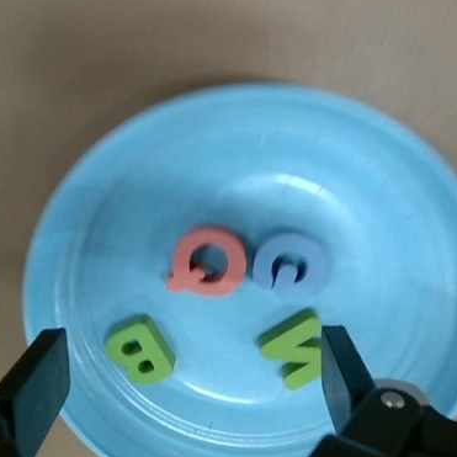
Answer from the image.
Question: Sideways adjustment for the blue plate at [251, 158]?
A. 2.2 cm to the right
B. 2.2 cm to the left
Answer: A. 2.2 cm to the right

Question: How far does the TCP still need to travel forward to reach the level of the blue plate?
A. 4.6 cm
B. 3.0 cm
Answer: A. 4.6 cm

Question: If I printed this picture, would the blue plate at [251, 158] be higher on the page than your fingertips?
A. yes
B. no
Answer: A. yes

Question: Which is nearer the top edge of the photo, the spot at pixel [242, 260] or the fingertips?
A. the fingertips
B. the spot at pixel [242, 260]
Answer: B. the spot at pixel [242, 260]

